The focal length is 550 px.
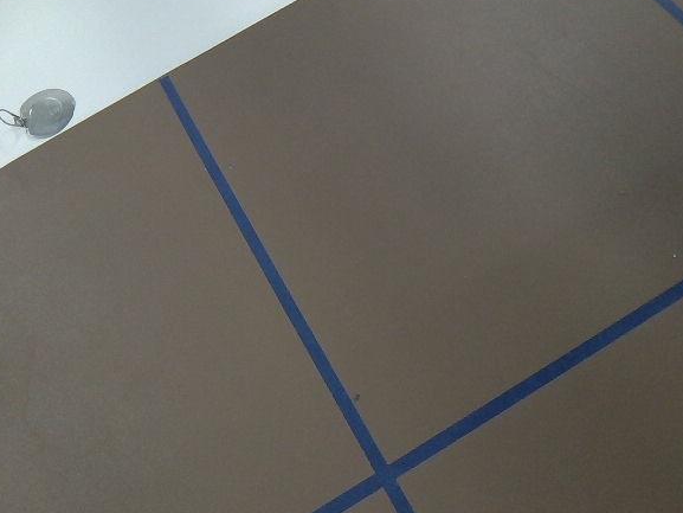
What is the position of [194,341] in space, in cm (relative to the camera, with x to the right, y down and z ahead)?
(-11.3, 6.6, 42.4)

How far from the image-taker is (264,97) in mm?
491

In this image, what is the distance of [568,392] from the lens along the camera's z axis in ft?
1.220

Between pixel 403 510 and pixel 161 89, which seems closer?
pixel 403 510

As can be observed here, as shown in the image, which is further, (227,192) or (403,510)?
(227,192)

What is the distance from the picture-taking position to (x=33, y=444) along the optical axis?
41.6 cm

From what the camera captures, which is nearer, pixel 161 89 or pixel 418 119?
pixel 418 119

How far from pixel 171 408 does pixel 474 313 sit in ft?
0.773

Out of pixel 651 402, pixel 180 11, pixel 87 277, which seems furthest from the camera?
pixel 180 11

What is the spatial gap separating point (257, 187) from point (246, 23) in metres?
0.286

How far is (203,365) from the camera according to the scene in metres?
0.417

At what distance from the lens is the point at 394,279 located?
0.418 metres

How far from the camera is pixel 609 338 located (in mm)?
380

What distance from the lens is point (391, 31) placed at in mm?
495

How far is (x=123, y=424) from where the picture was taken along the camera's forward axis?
0.411 metres

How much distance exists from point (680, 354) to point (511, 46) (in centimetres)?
28.0

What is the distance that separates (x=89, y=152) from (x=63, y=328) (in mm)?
161

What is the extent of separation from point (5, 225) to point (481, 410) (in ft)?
1.402

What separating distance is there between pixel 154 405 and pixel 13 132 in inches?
16.46

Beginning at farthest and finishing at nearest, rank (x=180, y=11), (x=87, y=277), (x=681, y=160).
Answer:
(x=180, y=11), (x=87, y=277), (x=681, y=160)

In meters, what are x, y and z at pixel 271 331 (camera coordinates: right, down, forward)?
(-0.053, 0.057, 0.418)

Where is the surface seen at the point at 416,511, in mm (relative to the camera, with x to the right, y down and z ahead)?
(50, 170, 361)

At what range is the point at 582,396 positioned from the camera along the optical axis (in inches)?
14.55
